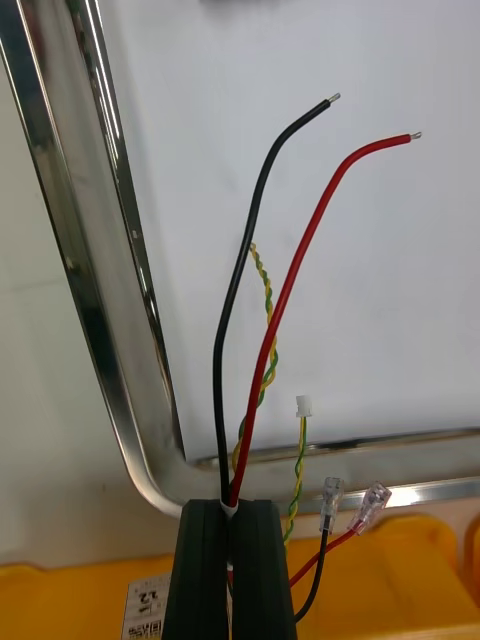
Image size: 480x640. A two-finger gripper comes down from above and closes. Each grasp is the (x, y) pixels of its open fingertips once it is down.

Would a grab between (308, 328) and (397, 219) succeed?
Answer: No

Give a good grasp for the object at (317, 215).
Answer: [[252, 241], [334, 297]]

